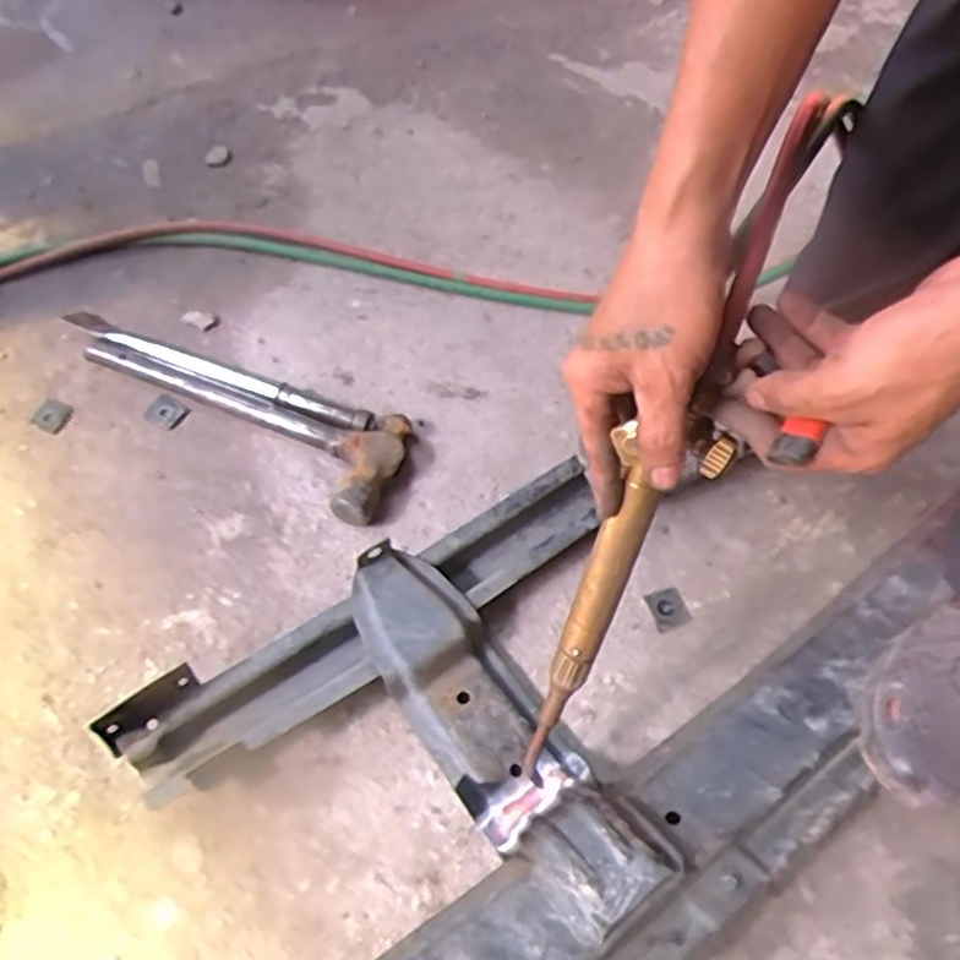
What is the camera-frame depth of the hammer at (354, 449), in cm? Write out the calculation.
Edges: (83, 354), (404, 441)
Real size parallel to the image plane ≈ 33.5 cm
Apparent size = √((404 - 83)² + (441 - 354)²) = 333 px
Focal length ≈ 760 px
Depth = focal length · real size / apparent size = 760 · 33.5 / 333 = 76.5 cm
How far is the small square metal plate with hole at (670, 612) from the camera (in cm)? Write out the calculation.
Edges: (659, 590), (677, 628)
Real size parallel to the image plane ≈ 3.9 cm
Apparent size = √((677 - 659)² + (628 - 590)²) = 42 px
Depth = focal length · real size / apparent size = 760 · 3.9 / 42 = 70.6 cm
